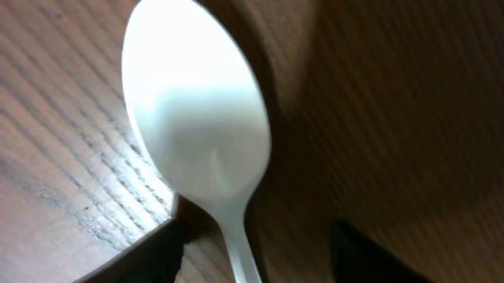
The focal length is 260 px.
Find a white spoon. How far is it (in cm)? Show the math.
Pixel: (194, 103)
Edge pixels: (151, 159), (267, 118)
Size in pixels = √((267 - 151)² + (159 - 118)²) = 123 px
Physical size ≈ 3.8 cm
Depth = focal length × physical size / size in pixels = 260 × 3.8 / 123 = 8.0 cm
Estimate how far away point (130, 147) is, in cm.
8.4
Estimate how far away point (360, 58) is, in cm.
7.8
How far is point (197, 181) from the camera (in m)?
0.08
